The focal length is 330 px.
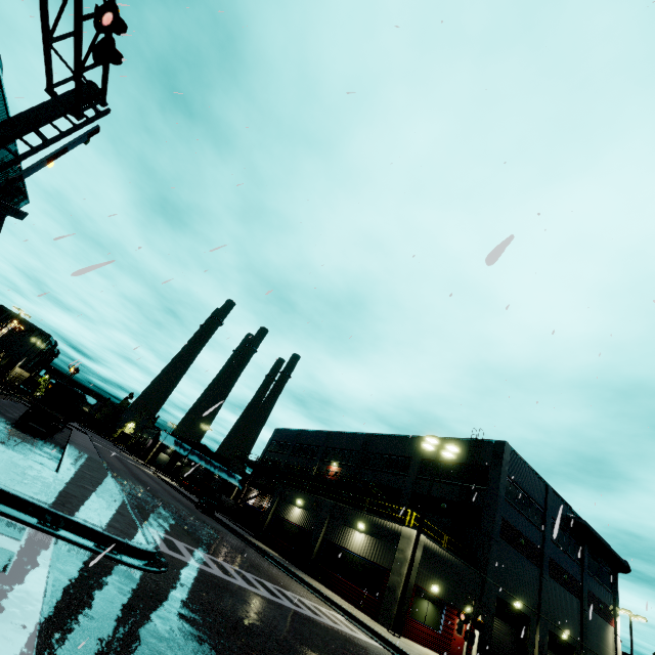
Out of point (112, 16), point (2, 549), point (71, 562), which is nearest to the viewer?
point (2, 549)

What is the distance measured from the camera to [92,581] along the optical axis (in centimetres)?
533

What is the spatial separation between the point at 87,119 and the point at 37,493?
33.6ft

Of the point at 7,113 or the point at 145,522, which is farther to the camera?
the point at 7,113

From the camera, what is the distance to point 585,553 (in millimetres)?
31922

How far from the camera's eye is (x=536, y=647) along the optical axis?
24.2m

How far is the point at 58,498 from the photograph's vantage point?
307 inches

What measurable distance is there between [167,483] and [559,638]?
46074mm

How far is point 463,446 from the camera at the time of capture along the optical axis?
30.2 metres

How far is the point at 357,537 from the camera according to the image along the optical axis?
2222cm

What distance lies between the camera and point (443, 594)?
65.4 ft

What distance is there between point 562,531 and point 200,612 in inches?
1458

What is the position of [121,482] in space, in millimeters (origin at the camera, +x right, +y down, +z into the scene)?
(-12613, 9484, 20031)

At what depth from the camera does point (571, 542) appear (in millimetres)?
31328

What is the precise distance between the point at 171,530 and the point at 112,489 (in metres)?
2.93

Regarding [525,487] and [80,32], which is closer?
[80,32]

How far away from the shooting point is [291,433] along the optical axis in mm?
54344

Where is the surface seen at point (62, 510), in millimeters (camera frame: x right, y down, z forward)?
(-5730, 3957, 7094)

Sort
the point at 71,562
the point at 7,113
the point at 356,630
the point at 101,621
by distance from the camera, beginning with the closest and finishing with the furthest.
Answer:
1. the point at 101,621
2. the point at 71,562
3. the point at 356,630
4. the point at 7,113

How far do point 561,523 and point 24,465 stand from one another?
39959 millimetres

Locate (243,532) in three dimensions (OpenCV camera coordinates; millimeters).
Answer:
(-7448, 18102, 28891)

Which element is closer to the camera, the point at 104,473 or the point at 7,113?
the point at 104,473

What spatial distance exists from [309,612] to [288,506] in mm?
18538
